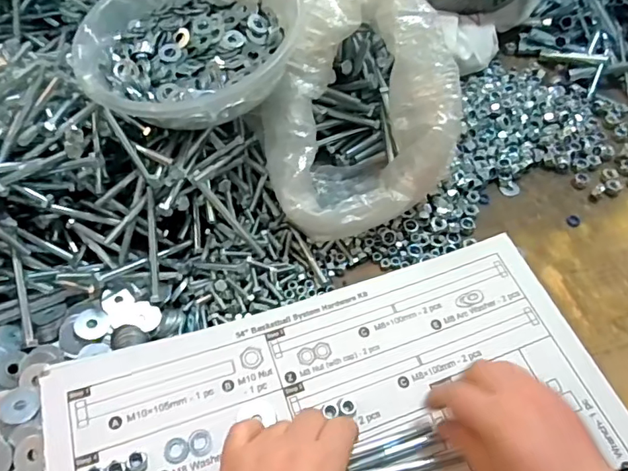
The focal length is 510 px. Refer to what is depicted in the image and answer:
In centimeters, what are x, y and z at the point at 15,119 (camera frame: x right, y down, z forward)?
(-23.8, -9.3, 41.8)

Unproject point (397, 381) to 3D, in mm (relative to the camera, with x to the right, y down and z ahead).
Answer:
(65, 112, 391)

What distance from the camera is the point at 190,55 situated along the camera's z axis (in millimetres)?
470

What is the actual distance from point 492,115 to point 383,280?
0.921 ft

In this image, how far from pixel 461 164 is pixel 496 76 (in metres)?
0.18

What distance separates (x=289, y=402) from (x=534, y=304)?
0.22 meters

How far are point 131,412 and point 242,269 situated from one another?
150mm

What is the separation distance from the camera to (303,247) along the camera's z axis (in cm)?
48.4

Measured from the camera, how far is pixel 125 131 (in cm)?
44.9

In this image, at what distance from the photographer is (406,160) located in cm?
45.7

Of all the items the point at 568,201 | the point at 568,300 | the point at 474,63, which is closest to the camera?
the point at 568,300

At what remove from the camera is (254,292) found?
457 mm

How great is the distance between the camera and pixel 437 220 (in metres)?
0.51

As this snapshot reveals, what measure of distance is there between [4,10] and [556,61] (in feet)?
2.25

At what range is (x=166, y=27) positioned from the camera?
47.9cm

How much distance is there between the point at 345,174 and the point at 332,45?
134 millimetres

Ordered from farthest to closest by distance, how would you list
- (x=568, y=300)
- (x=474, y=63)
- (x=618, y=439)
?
(x=474, y=63), (x=568, y=300), (x=618, y=439)

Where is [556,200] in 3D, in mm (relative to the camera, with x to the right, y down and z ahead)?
(264, -38, 545)

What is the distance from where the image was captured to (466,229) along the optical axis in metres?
0.51

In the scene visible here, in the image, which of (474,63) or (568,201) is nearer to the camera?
(568,201)

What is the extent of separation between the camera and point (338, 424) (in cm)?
31.6

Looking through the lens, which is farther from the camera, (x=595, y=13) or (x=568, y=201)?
(x=595, y=13)

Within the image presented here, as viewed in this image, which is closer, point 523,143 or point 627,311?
point 627,311
